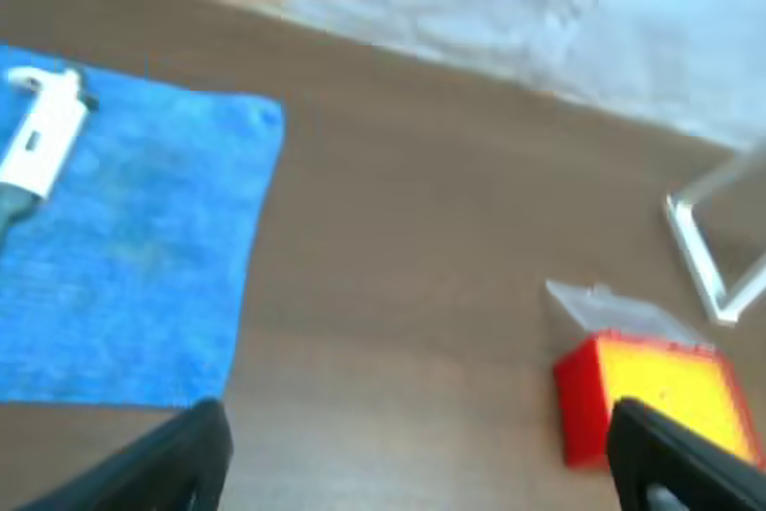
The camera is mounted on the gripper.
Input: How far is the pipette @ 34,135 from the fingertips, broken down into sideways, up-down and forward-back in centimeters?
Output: 29.3 centimeters left, 0.4 centimeters up, 25.4 centimeters forward
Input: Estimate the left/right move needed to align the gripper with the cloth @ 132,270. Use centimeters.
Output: 20.8 centimeters left
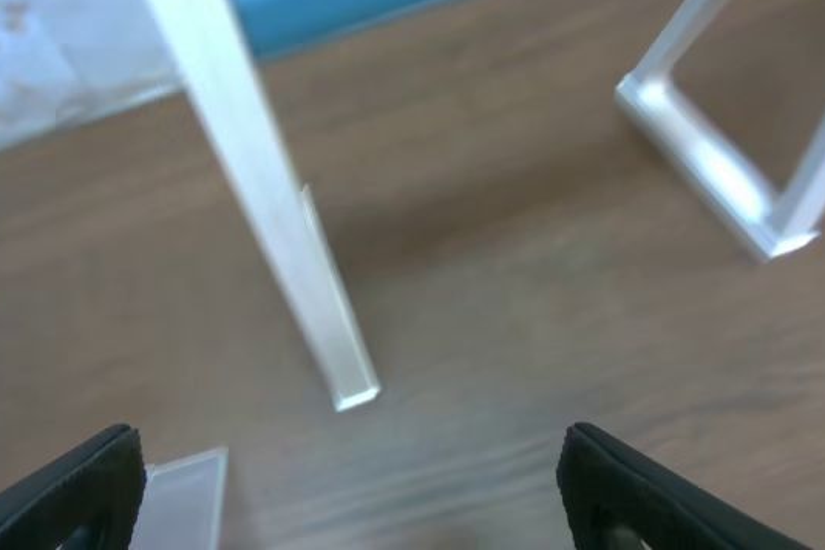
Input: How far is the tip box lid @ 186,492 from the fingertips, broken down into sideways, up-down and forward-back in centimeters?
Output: 10.2 centimeters left, 18.8 centimeters down, 13.3 centimeters forward
